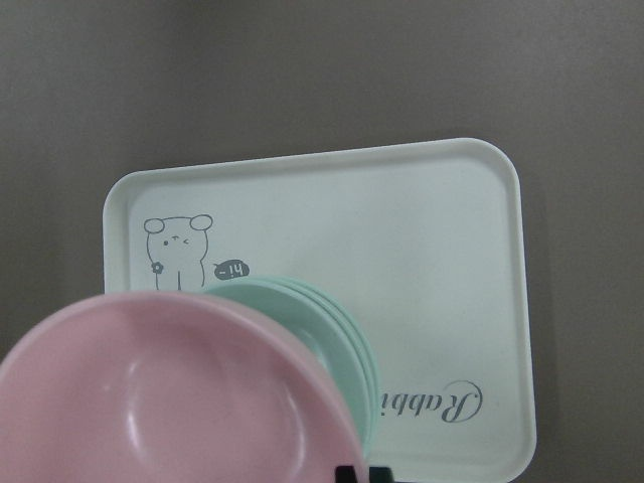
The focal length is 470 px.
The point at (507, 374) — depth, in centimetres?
29.7
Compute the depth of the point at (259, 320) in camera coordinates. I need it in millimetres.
202
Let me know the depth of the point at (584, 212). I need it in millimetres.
290
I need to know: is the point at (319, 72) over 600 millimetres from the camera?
No.
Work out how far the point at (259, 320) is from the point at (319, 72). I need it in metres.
0.207
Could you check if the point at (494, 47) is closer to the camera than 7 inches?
No.
